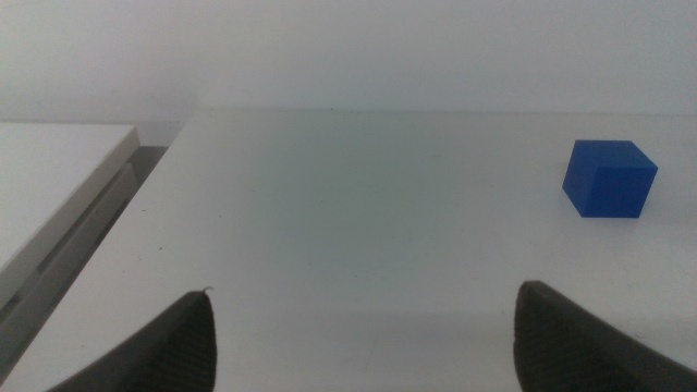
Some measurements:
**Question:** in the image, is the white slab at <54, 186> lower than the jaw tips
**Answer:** No.

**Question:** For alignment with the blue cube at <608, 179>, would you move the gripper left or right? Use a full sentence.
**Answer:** With respect to the fingers, the blue cube at <608, 179> is located on the right.

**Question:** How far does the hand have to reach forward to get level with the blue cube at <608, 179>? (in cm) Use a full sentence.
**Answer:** Only counting the approach direction, the blue cube at <608, 179> is forward of the fingertip plane by 28.3cm.

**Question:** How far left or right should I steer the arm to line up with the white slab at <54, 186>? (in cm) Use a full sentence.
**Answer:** In the left-right direction, the white slab at <54, 186> is displaced from the claw by 27.3cm to the left.

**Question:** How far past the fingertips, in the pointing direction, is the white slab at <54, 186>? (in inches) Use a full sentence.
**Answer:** To be level with the white slab at <54, 186>, the gripper must still advance 13.0in.

